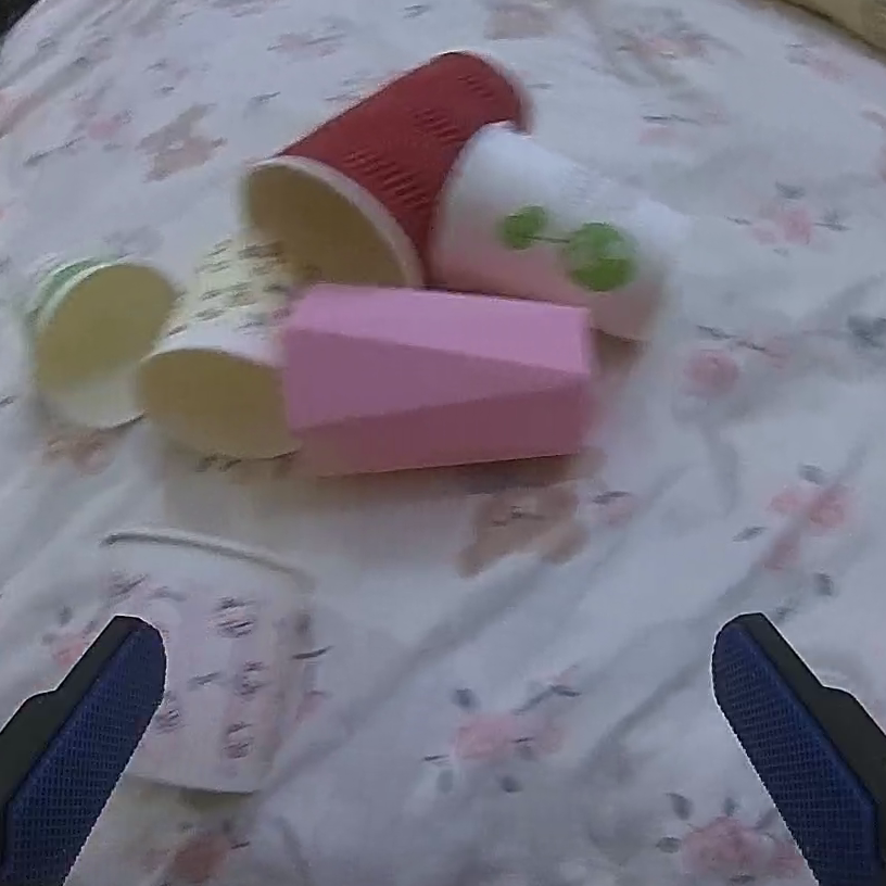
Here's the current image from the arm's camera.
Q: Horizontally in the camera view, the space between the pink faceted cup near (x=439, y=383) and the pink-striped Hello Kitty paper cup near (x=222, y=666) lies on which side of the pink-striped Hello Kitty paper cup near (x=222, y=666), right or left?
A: right
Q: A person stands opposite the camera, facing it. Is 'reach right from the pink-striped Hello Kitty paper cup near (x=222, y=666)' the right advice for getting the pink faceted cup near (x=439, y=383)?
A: no
